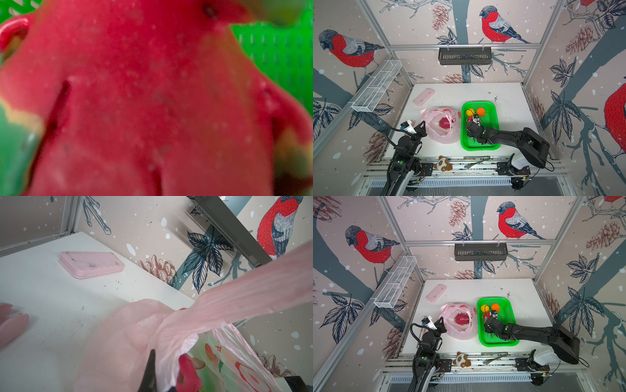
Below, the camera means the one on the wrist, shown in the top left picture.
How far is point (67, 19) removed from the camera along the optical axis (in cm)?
5.3

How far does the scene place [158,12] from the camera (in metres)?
0.057

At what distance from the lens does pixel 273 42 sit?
14.7 centimetres

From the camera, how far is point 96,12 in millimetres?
54

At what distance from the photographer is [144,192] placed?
0.162 ft

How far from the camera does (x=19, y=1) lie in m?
0.097
